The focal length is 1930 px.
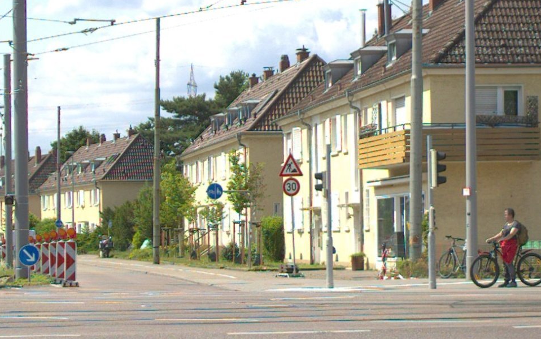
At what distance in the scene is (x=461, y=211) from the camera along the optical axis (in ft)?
195

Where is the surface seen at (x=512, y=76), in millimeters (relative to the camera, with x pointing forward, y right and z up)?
(59640, 7414, 2822)

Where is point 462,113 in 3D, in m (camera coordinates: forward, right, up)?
(59.40, 5.85, 1.69)

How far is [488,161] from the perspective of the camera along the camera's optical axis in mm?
49601

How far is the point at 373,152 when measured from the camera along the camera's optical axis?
70.8 meters

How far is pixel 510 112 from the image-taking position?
5875cm

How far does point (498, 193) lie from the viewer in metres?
59.5

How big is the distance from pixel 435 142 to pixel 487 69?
6.03 metres

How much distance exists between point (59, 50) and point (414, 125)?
19621 mm

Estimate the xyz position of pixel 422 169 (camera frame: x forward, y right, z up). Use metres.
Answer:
(62.80, 4.93, 0.00)

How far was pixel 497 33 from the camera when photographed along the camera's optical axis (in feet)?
199

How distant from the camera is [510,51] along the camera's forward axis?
5984 cm

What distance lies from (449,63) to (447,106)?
134 cm

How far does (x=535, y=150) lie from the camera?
58678 mm

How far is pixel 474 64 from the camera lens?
194 feet

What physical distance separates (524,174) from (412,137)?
363 centimetres
